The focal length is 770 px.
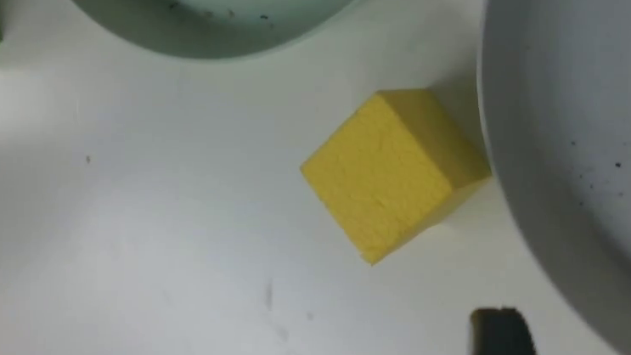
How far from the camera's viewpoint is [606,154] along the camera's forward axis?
0.684ft

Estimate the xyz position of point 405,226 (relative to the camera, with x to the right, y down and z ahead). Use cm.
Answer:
(2.4, 1.3, 20.6)

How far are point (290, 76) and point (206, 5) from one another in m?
0.041

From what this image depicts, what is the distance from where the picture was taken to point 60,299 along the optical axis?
33.2 centimetres

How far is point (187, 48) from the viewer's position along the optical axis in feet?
0.857

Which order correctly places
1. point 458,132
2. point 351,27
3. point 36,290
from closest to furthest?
point 458,132 < point 351,27 < point 36,290

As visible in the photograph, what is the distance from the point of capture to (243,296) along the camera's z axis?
0.282m

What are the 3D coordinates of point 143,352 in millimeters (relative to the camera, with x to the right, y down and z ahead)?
(-68, 70, 311)

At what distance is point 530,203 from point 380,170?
43 millimetres

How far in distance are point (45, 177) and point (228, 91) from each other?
10.2cm

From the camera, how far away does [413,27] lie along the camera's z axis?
0.775 ft

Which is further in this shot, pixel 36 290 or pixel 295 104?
pixel 36 290

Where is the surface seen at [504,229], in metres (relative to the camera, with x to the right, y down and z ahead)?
(0.057, 0.016, 0.229)

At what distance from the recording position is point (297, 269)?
10.59 inches

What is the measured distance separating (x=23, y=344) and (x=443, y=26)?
0.236m

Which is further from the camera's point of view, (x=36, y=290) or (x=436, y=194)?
(x=36, y=290)

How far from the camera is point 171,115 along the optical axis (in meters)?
0.289

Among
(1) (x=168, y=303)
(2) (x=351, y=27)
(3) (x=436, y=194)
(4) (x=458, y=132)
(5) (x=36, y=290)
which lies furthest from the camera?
(5) (x=36, y=290)

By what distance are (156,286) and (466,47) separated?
0.504 ft

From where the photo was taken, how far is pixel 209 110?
11.02 inches

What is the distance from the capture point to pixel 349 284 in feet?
0.850

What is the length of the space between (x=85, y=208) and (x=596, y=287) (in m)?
0.204

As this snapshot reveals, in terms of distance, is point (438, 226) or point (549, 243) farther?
point (438, 226)
